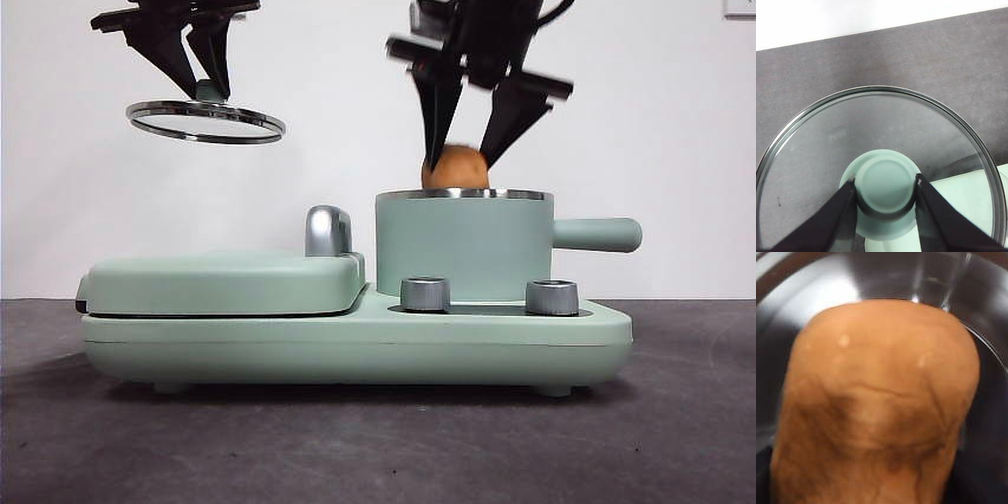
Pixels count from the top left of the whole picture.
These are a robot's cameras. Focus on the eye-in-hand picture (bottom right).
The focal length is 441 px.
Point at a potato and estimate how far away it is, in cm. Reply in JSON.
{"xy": [871, 435], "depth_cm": 9.8}
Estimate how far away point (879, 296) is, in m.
0.177
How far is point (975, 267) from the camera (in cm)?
15.7
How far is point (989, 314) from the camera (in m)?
0.165
